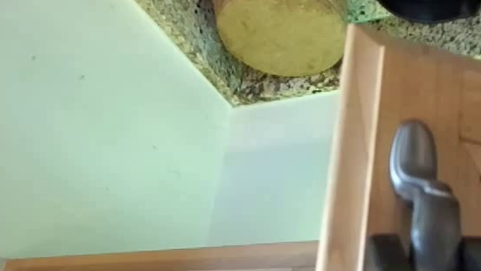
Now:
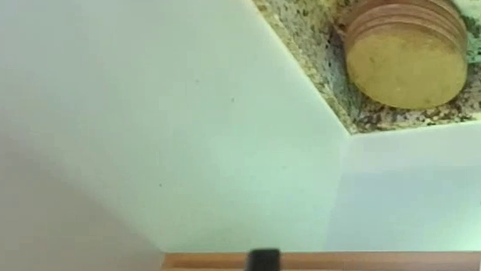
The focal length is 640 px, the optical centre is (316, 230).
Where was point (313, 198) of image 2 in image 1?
[194, 179]
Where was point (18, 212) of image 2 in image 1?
out of view
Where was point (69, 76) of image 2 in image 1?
out of view
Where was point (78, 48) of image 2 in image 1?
out of view
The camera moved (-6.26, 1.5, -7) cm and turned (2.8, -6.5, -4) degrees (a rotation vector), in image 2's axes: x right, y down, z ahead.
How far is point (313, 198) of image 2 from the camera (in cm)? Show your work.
Match in image 1: (194, 179)
Lens distortion: small
Without the rotation = (194, 179) rotated by (-2.8, 6.5, 4) degrees = (271, 205)
Disparity in x = 271 − 313 = -42 px
Pixels from centre = 271 − 316 = -45 px
Depth = (focal length × move right − pixels from centre × move ahead) / disparity = (640 × (-6.26) − (-45) × (-7)) / (-42) = (-4006.4 − 315) / (-42) = -4321.4 / (-42) = 102.9 cm
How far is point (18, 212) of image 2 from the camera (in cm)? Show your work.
Match in image 1: out of view, so can't triangulate
Depth ≈ 58.2 cm
